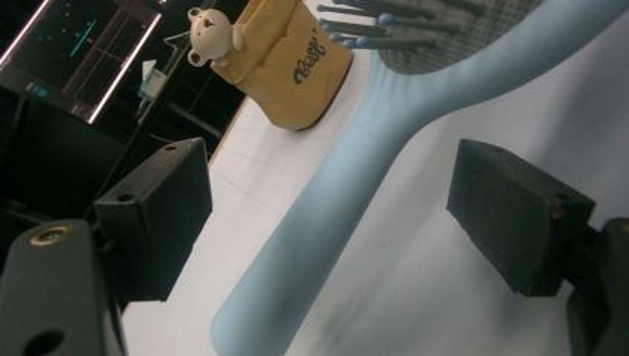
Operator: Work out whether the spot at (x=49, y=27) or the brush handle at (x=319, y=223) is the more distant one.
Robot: the spot at (x=49, y=27)
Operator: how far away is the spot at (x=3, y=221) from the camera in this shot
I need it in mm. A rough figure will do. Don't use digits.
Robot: one thousand three hundred sixty-four millimetres
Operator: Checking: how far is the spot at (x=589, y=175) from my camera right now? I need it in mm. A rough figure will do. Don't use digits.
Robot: ninety-three millimetres
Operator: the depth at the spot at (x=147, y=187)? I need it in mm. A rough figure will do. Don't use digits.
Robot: seventy-six millimetres
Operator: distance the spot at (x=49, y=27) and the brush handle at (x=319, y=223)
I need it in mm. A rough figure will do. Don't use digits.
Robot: one thousand six hundred eighty-four millimetres
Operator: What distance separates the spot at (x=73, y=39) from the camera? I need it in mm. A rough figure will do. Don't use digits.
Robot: one thousand three hundred two millimetres
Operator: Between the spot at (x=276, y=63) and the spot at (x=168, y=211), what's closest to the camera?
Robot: the spot at (x=168, y=211)
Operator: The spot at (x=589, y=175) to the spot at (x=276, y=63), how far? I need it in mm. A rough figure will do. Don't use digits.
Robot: one hundred seventy-three millimetres
